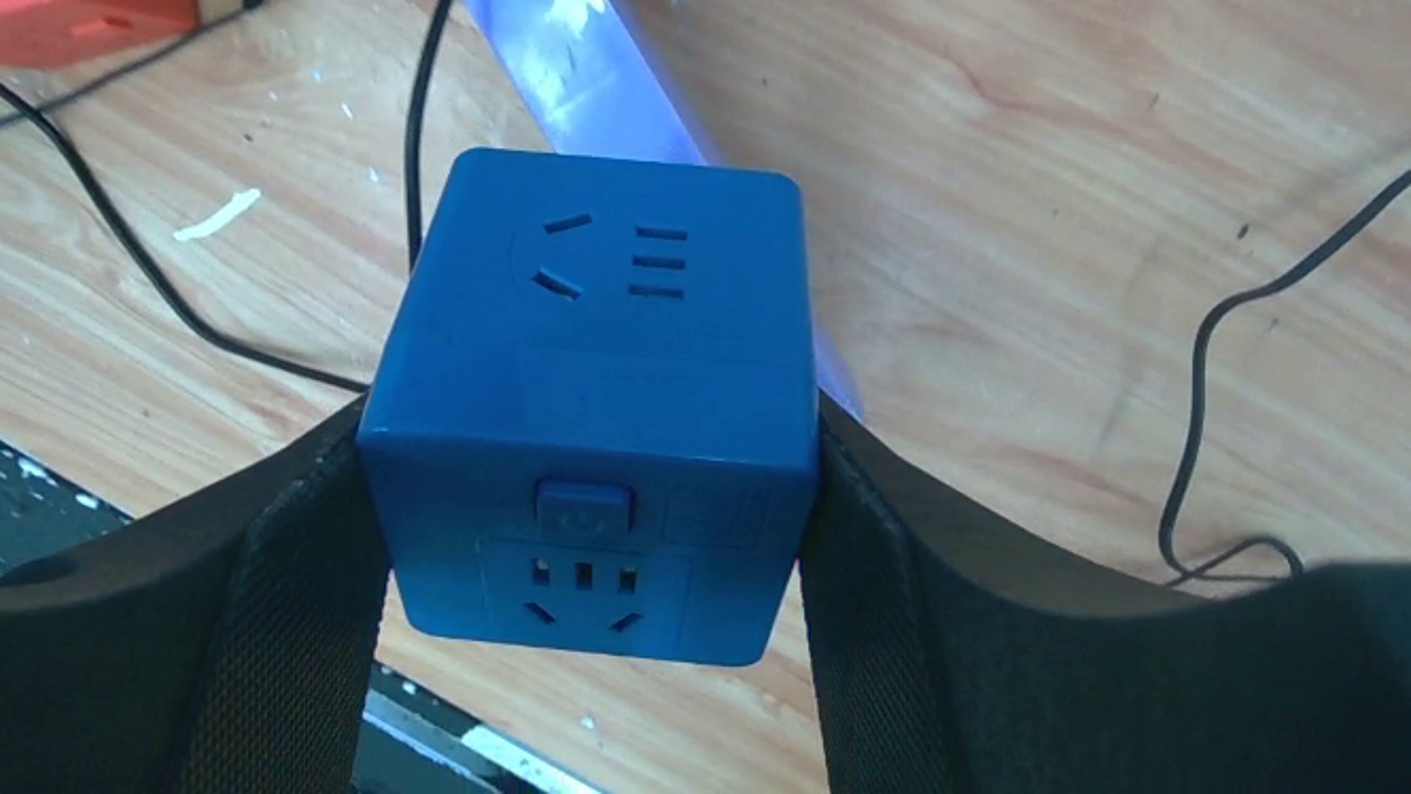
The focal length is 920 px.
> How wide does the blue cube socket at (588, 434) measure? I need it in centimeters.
5.6 cm
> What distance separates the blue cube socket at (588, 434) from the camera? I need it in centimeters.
11.1 cm
